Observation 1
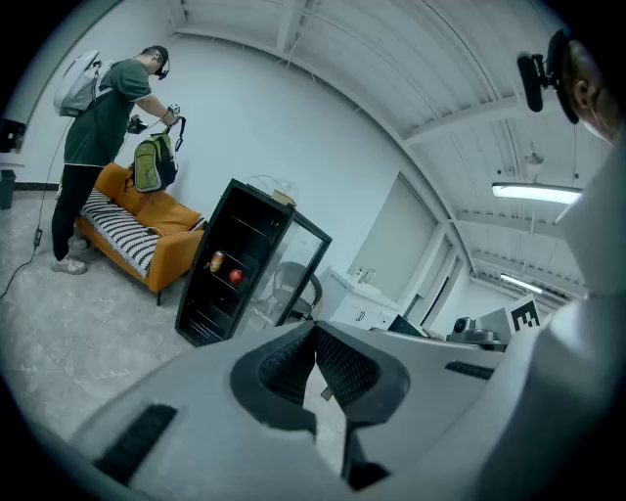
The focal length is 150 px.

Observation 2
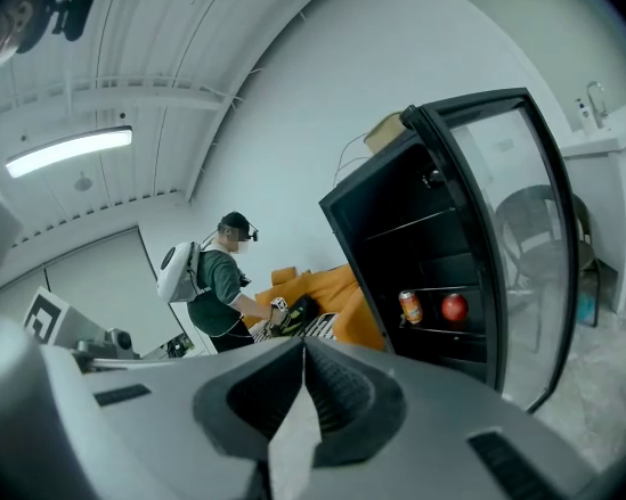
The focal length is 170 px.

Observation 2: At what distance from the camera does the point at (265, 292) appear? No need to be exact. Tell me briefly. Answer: Roughly 6 feet.
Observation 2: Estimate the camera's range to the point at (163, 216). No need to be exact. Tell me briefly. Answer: Looks like 7 feet.
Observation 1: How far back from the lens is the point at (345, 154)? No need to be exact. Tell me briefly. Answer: 5 feet.
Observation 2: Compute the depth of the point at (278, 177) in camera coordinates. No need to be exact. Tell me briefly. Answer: Maybe 5 feet.
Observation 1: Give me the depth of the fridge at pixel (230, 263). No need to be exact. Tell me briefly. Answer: Roughly 3 feet.
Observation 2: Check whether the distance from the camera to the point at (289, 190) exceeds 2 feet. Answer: Yes.
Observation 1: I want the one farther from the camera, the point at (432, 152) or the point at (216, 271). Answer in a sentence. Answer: It would be the point at (432, 152).
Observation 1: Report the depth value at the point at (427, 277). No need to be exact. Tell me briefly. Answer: Roughly 9 feet.
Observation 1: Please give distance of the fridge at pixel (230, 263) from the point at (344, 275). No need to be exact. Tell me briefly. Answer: Close to 4 feet.
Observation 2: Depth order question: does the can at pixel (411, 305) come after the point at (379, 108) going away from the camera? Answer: No.
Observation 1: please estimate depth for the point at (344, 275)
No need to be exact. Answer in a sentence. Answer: I'd estimate 6 feet.
